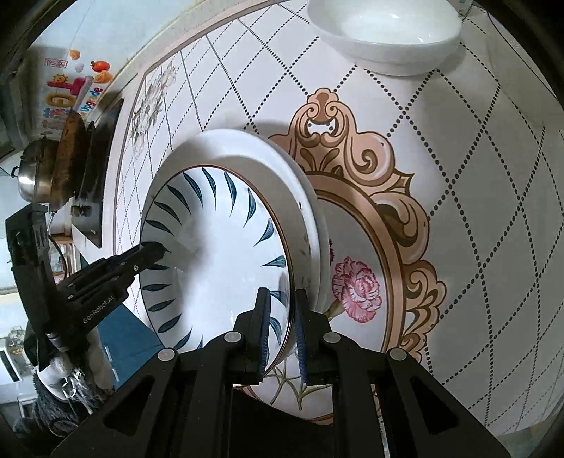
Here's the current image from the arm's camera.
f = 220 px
Of the two, the surface at column 274, row 212 and the surface at column 368, row 347, the farther is the surface at column 368, row 347.
The distance from the camera to the surface at column 276, row 156 is 0.123 m.
The surface at column 157, row 221 sits 0.181 m from the camera.
The z-distance from the camera to the surface at column 349, row 90 is 0.136 m.
The distance between the camera and the surface at column 237, row 260 comes out to 0.161 m.
The surface at column 393, row 190 is at a depth of 0.130 m.
The real-world distance between the surface at column 274, row 212 and the surface at column 393, row 190 is approximately 0.082 m.
